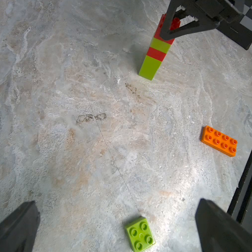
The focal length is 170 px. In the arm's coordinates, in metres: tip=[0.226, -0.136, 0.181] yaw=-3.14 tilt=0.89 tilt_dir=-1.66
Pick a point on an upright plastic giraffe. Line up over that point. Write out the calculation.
Upright plastic giraffe: at (154, 57)
Going straight down, the gripper lands at: (102, 198)
Offset right in the picture ≈ 0.083 m
Offset up in the picture ≈ 0.217 m
Picture right, in the arm's axes = (cos(yaw), sin(yaw)) = (cos(-3.14), sin(-3.14)) = (-1.000, -0.002)
Picture up, in the arm's axes = (-sin(yaw), cos(yaw)) = (0.002, -1.000)
Move = offset right × picture right + offset up × picture up = 0.083 × (-1.000, -0.002) + 0.217 × (0.002, -1.000) = (-0.083, -0.217) m
Goal = tip + move = (0.226, -0.136) + (-0.083, -0.217) = (0.143, -0.353) m
Length of the move = √((-0.083)² + (-0.217)²) = 0.232 m
Lined up already (within 0.02 m)? 0.232 ≥ 0.02, so no
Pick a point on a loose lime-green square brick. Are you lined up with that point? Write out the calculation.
Loose lime-green square brick: at (140, 235)
Going straight down, the gripper lands at: (102, 198)
Offset right in the picture ≈ 0.056 m
Offset up in the picture ≈ -0.045 m
Picture right, in the arm's axes = (cos(yaw), sin(yaw)) = (cos(-3.14), sin(-3.14)) = (-1.000, -0.002)
Picture up, in the arm's axes = (-sin(yaw), cos(yaw)) = (0.002, -1.000)
Move = offset right × picture right + offset up × picture up = 0.056 × (-1.000, -0.002) + (-0.045) × (0.002, -1.000) = (-0.056, 0.045) m
Goal = tip + move = (0.226, -0.136) + (-0.056, 0.045) = (0.170, -0.091) m
Length of the move = √((-0.056)² + 0.045²) = 0.072 m
Lined up (within 0.02 m)? 0.072 ≥ 0.02, so no
